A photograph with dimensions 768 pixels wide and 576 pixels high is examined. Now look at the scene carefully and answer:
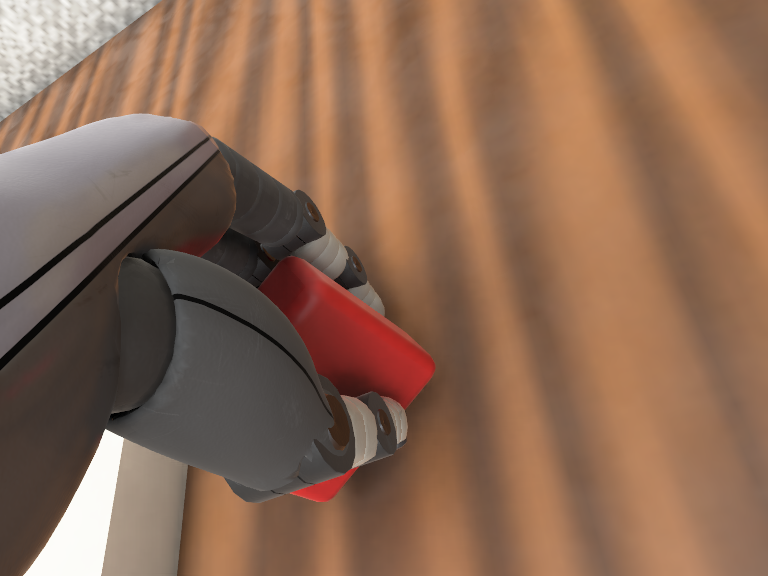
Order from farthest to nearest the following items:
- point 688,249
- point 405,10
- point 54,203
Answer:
point 405,10, point 688,249, point 54,203

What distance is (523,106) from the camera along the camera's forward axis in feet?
0.750

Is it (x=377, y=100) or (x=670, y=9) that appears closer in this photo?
(x=670, y=9)

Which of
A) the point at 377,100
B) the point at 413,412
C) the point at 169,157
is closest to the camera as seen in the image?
the point at 169,157

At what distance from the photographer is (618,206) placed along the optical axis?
0.187 m

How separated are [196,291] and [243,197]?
0.061 metres

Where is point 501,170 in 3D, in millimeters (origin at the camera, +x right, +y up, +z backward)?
(47, 47, -220)

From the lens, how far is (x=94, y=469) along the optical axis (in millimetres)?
214

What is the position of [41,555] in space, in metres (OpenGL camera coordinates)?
(-0.129, -0.101, -0.208)

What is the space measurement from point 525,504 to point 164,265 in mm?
129

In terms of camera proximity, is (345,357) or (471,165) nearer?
(345,357)

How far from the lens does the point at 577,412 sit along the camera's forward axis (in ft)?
0.540

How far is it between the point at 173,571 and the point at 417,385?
12.7 centimetres

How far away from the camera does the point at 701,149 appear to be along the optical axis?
0.594ft

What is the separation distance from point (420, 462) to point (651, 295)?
0.090 meters

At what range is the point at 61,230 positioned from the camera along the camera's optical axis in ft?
0.210

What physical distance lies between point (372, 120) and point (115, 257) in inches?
8.72

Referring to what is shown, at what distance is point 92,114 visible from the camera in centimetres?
47.5

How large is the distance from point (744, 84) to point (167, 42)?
43.1cm

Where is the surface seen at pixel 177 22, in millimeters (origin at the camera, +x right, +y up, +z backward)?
(-175, 226, -468)

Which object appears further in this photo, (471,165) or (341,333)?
(471,165)

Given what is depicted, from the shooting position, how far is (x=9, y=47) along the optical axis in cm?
53.7

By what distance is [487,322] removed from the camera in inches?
7.60
